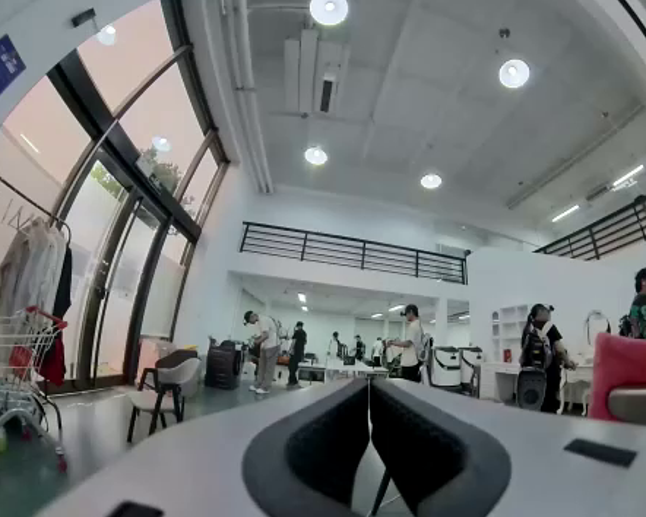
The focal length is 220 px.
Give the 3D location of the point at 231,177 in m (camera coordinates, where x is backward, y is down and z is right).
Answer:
(-4.554, -1.709, -1.964)

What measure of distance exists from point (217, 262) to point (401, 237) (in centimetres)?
422.1

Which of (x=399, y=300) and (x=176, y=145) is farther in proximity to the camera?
(x=399, y=300)

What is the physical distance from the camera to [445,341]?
460.8 cm

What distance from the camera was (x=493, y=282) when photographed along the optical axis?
13.316 ft

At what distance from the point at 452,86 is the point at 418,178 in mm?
2365

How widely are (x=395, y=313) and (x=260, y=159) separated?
4991mm

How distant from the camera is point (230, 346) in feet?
11.894

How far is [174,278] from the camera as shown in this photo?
354.9 cm

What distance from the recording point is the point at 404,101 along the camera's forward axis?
3394 mm

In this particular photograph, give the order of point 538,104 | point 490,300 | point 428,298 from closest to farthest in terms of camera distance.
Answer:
1. point 538,104
2. point 490,300
3. point 428,298

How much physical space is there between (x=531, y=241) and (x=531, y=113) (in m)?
3.894

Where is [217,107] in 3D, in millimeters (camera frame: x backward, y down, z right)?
(-3296, -2529, -1865)

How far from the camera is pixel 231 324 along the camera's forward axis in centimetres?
464.6

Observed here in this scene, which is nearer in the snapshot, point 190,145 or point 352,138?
point 190,145

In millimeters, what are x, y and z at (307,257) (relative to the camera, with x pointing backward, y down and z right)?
(-5004, -19, -346)

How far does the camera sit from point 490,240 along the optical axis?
5393 millimetres

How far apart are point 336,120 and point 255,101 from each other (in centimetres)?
155.1

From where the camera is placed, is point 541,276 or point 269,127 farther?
point 269,127

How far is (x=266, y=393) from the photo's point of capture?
3.627m

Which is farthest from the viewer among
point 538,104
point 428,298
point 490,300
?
point 428,298

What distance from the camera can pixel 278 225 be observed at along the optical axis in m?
5.175

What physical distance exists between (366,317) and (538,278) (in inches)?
165.29
